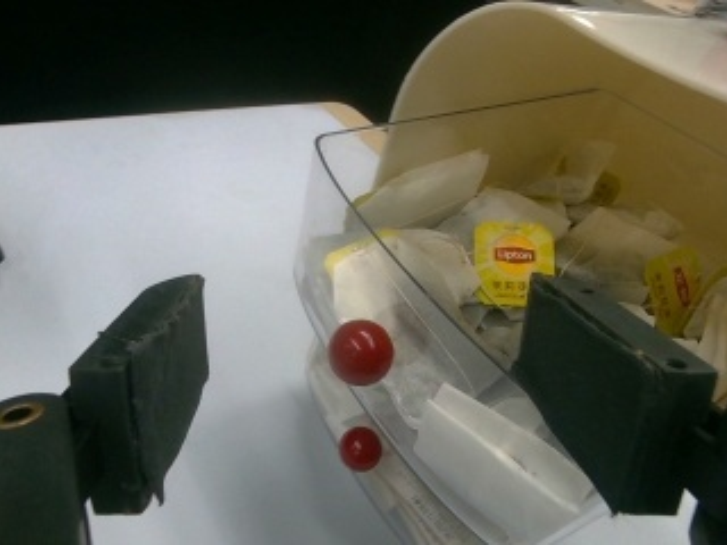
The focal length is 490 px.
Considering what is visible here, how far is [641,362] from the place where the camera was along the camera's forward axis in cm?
7.3

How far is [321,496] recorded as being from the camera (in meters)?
0.233

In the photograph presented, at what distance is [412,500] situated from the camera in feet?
0.654

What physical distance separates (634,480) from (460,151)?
144 millimetres

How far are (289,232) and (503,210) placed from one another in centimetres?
19.5

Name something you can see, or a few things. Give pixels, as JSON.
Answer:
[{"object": "red knob", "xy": [360, 350]}]

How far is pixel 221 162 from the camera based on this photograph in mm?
408

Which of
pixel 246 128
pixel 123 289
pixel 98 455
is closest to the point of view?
pixel 98 455

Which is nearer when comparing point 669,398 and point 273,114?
point 669,398

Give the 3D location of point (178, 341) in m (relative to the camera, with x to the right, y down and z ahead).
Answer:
(-0.030, 0.011, 0.078)

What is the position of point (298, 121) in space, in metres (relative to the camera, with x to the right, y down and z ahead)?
(-0.067, -0.155, 0.501)

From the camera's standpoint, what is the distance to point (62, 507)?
46 millimetres

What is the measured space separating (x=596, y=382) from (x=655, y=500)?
1.8cm

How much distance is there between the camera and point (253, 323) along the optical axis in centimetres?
29.4

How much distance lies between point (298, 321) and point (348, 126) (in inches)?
11.37

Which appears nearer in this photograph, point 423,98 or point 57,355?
point 423,98

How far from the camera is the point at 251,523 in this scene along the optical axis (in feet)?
0.702

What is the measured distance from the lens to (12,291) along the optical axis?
259mm
